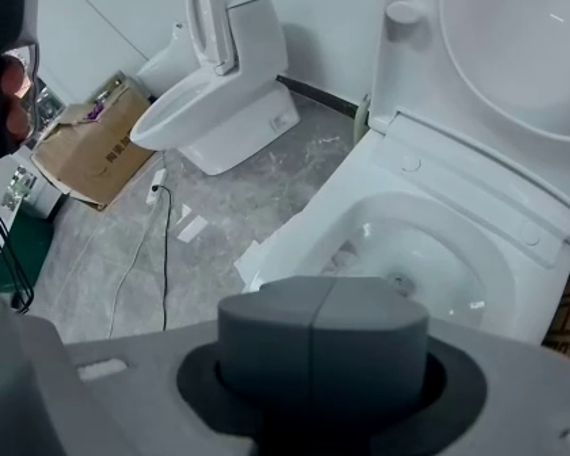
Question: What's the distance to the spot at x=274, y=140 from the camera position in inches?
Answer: 39.8

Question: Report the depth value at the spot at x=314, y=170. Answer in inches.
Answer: 33.7

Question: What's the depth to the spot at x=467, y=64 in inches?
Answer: 5.2

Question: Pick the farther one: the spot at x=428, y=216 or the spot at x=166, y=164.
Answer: spot at x=166, y=164

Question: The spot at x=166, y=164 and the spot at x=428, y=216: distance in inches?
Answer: 58.5

